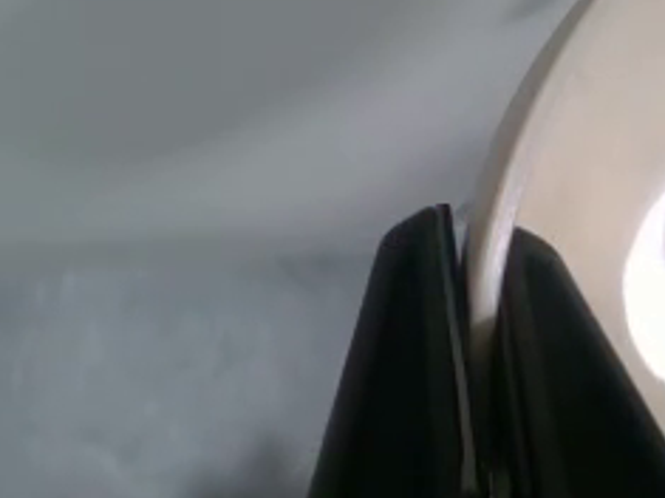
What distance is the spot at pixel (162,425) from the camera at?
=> 30.1 in.
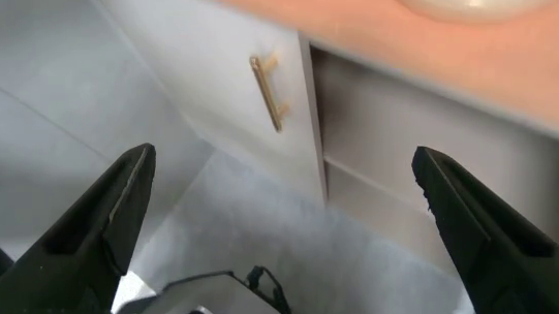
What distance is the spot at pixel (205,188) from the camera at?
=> 41.7 in.
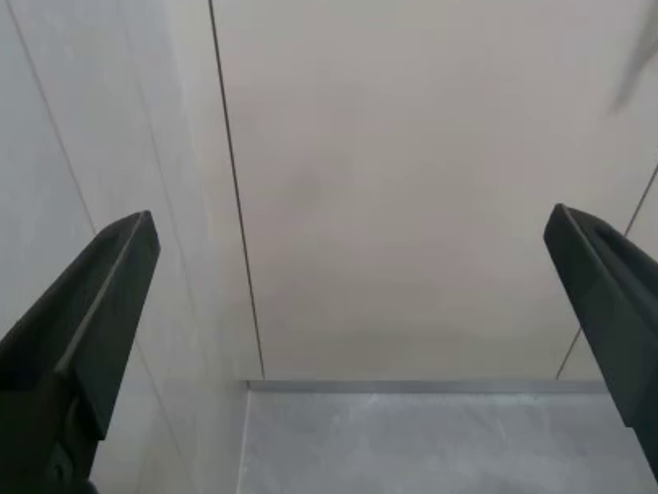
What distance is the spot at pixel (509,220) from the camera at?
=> 22.1 in.
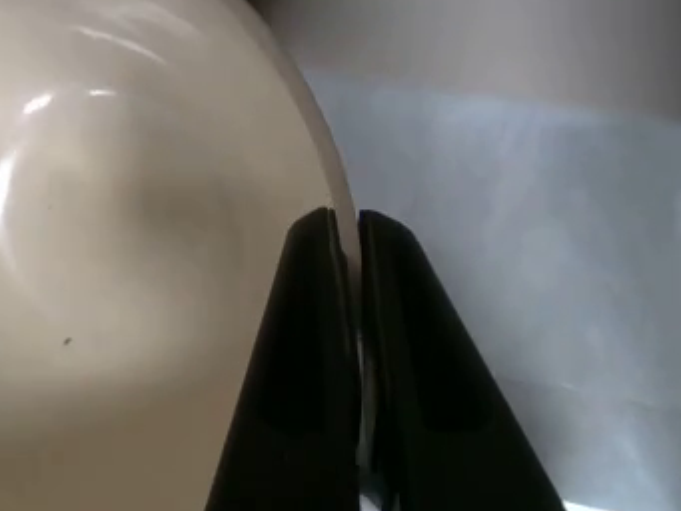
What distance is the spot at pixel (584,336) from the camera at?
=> 25.8 in.
